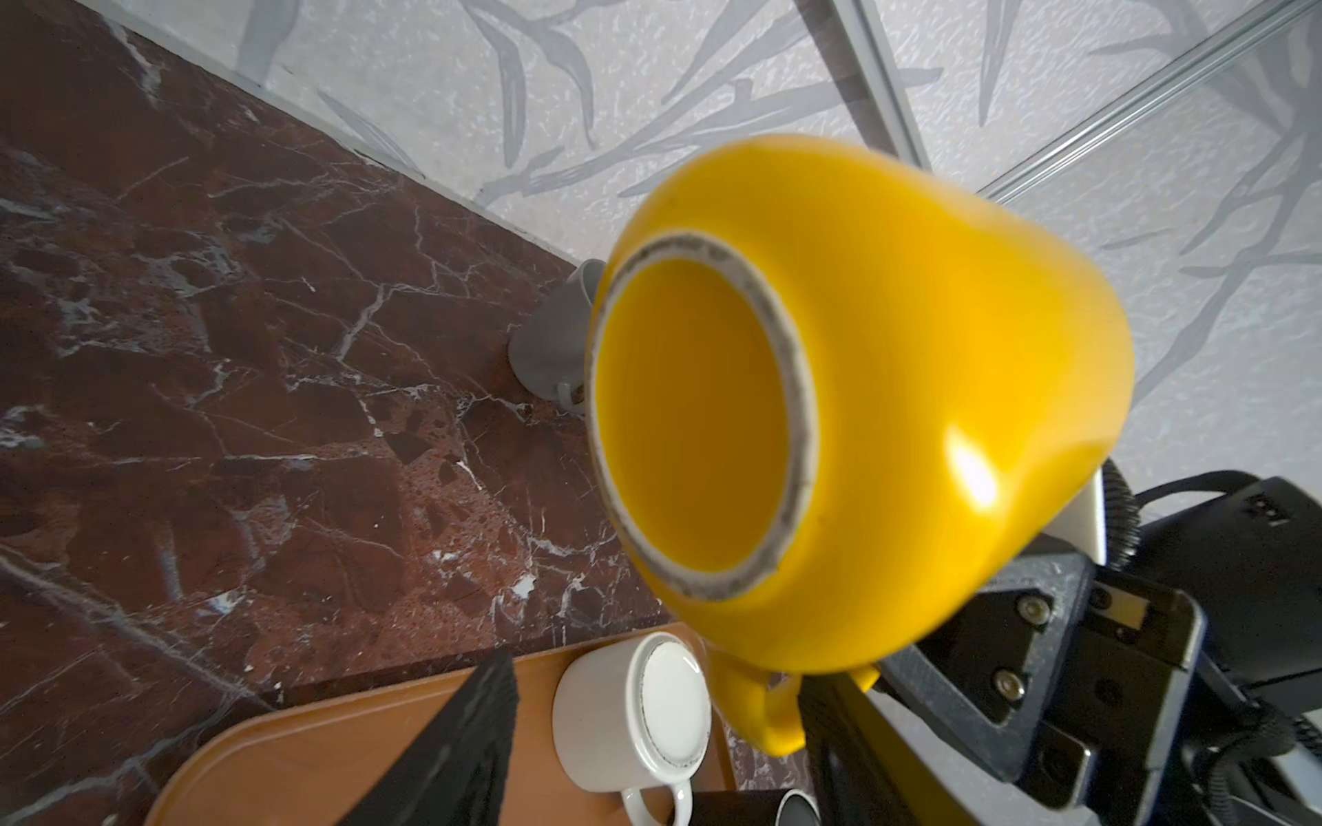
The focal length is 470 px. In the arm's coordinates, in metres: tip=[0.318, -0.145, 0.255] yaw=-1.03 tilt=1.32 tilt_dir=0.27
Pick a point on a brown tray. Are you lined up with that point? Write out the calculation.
Brown tray: pixel (291, 767)
Going straight down, the gripper lands at: (278, 791)
Offset right in the image ≈ 0.002 m
Offset up in the image ≈ 0.008 m
Image right, in the arm's axes = (cos(yaw), sin(yaw)) = (cos(-1.03), sin(-1.03)) = (0.515, -0.857)
Image up, in the arm's axes = (-sin(yaw), cos(yaw)) = (0.857, 0.515)
Move = offset right · image right + offset up · image up = 0.002 · (0.515, -0.857) + 0.008 · (0.857, 0.515) = (0.008, 0.002) m
Target = tip + move = (0.318, -0.145) + (0.008, 0.002) = (0.326, -0.143) m
Distance to move = √(0.008² + 0.002²) = 0.008 m
Lined up (within 0.02 m)? 0.008 < 0.02, so yes
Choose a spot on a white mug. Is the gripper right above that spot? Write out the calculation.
White mug: pixel (631, 712)
Going straight down, the gripper lands at: (278, 791)
Offset right in the image ≈ 0.150 m
Offset up in the image ≈ 0.040 m
Image right, in the arm's axes = (cos(yaw), sin(yaw)) = (cos(-1.03), sin(-1.03)) = (0.515, -0.857)
Image up, in the arm's axes = (-sin(yaw), cos(yaw)) = (0.857, 0.515)
Move = offset right · image right + offset up · image up = 0.150 · (0.515, -0.857) + 0.040 · (0.857, 0.515) = (0.112, -0.108) m
Target = tip + move = (0.318, -0.145) + (0.112, -0.108) = (0.430, -0.253) m
Distance to move = √(0.112² + (-0.108)²) = 0.156 m
Lined up (within 0.02 m)? 0.156 ≥ 0.02, so no
